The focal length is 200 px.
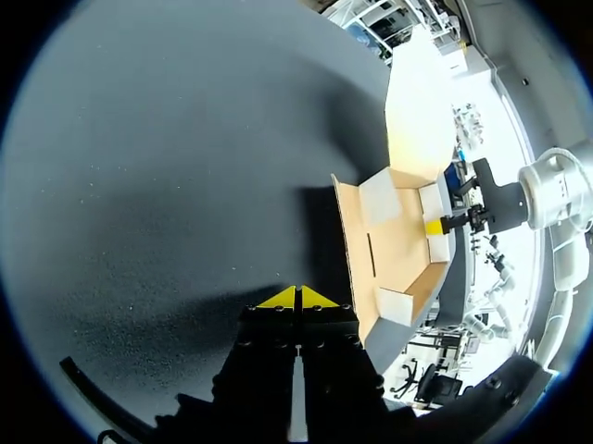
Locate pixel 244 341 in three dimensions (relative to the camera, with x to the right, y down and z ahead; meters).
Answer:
(-0.021, 0.048, 0.063)

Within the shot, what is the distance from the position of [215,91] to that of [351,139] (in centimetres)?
14.3

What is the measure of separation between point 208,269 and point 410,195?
0.922 ft

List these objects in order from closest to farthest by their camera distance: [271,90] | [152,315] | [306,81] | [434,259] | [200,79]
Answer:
[152,315], [200,79], [271,90], [306,81], [434,259]

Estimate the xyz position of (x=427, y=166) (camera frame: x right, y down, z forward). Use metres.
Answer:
(0.169, -0.066, 0.211)

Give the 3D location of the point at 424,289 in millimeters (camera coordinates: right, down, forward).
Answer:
(164, 94, 204)

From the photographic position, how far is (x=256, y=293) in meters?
0.10

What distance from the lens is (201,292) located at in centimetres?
8.7

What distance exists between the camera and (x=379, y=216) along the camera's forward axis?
16.1cm

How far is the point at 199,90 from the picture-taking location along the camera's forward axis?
10.1cm

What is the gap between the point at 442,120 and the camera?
17.9 centimetres

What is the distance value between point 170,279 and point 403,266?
0.24 meters

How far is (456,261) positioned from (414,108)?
1.20 m

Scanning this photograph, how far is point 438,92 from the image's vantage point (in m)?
0.15

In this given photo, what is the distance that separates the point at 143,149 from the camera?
0.08 metres

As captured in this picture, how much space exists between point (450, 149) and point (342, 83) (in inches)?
8.44

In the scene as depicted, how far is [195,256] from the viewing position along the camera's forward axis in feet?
0.29

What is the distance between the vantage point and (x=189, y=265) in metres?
0.09

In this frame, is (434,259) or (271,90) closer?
(271,90)

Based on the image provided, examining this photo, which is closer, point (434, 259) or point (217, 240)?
point (217, 240)

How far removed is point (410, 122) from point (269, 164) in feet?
0.42

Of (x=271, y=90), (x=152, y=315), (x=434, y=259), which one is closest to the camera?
(x=152, y=315)

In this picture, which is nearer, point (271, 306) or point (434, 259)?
point (271, 306)
